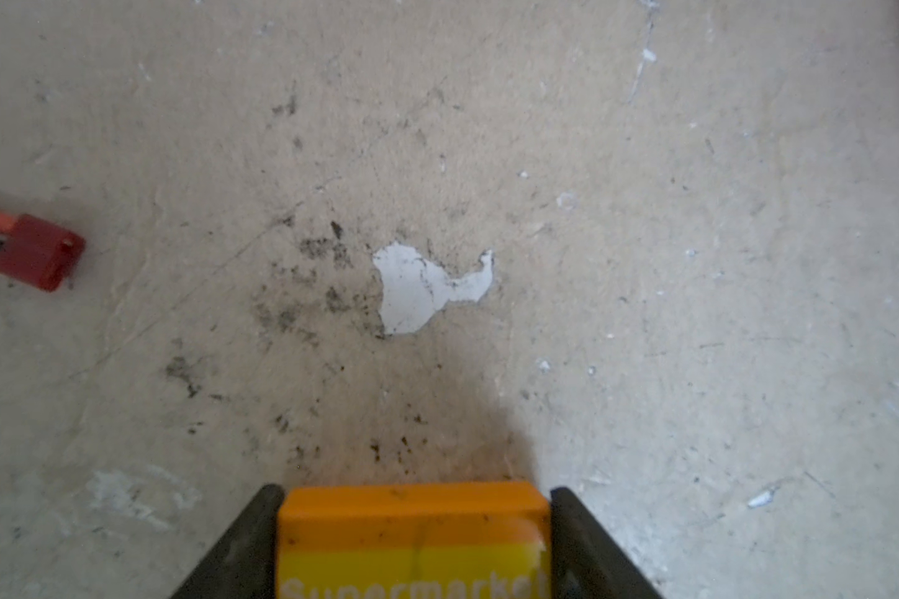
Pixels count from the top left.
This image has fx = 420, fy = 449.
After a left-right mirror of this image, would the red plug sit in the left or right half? right
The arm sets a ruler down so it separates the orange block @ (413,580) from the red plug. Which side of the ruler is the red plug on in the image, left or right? left
